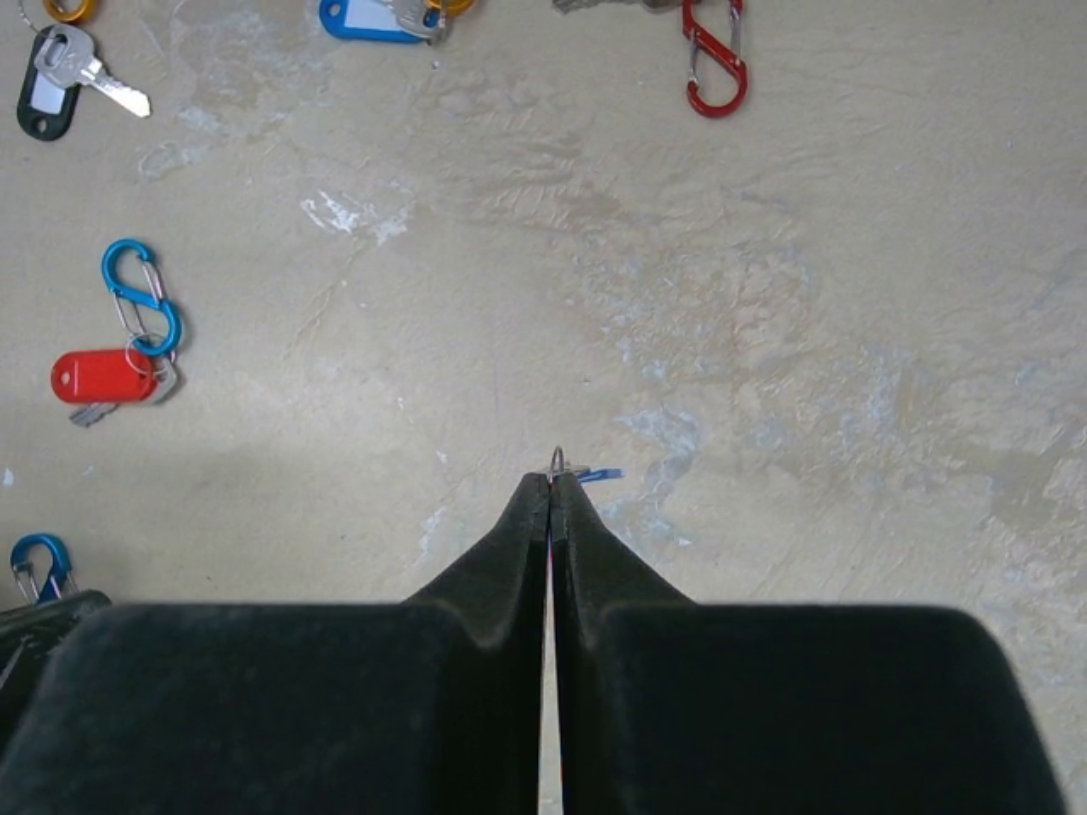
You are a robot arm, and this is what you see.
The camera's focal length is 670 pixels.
To retreat from the blue clip at column 153, row 297, should a gripper at the image's centre head right or left in the picture?
right
To stack the blue clip at column 153, row 297 on top of the red clip at column 704, row 41, which way across the picture must the blue clip at column 153, row 297 be moved, left or right?
right
Which way would a fan aimed from the red-tagged key at column 119, row 374 at the red clip at column 704, row 41 push the air, left or right as seen by the camera?
right
Should a rope on the red-tagged key at column 119, row 374 be pulled rightwards to centre it in the frame?
yes
